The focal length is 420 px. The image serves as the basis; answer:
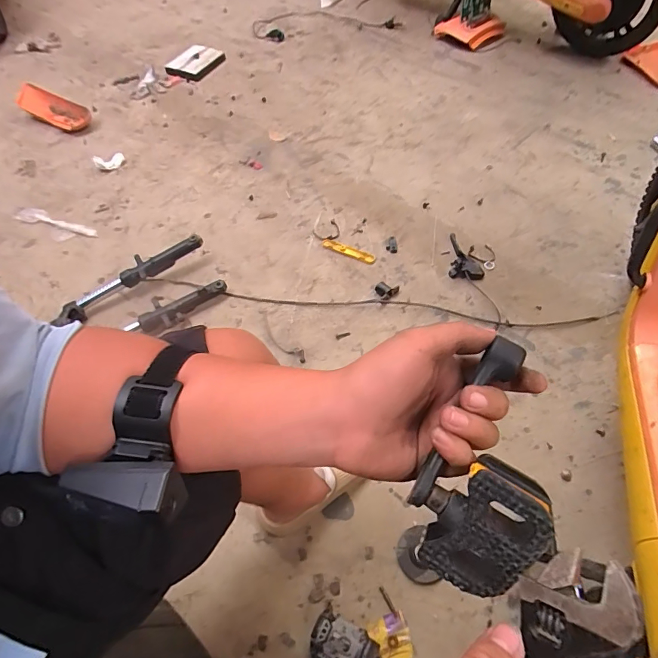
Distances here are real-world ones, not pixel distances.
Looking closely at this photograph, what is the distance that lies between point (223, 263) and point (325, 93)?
0.99 meters

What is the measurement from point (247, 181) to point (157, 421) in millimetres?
1230

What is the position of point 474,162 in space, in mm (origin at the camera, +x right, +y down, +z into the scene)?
(478, -547, 1385)

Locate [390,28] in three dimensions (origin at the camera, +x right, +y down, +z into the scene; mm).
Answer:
(290, -1409, 2007)

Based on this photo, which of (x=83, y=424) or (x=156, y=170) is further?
(x=156, y=170)

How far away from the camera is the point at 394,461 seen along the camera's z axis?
267mm

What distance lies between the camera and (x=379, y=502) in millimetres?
817

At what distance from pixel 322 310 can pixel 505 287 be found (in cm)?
47.2

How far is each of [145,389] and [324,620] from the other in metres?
0.60

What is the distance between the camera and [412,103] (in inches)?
63.76

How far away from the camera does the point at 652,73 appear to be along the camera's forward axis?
164.8cm

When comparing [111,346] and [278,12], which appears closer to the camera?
[111,346]

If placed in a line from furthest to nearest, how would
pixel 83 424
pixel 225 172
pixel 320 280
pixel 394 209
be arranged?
pixel 225 172, pixel 394 209, pixel 320 280, pixel 83 424

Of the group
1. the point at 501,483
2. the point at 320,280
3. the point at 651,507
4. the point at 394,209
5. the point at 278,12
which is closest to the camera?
the point at 501,483

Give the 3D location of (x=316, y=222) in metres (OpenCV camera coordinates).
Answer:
(-0.035, -0.315, 1.264)

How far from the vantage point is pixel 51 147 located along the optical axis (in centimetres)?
155.8

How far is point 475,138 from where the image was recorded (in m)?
1.45

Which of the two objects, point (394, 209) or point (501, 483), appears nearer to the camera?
point (501, 483)

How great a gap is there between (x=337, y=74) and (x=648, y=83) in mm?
1209

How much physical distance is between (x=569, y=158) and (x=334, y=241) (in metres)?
0.86

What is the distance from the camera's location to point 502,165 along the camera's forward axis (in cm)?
137.0

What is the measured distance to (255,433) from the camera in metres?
0.27

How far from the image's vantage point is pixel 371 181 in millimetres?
1344
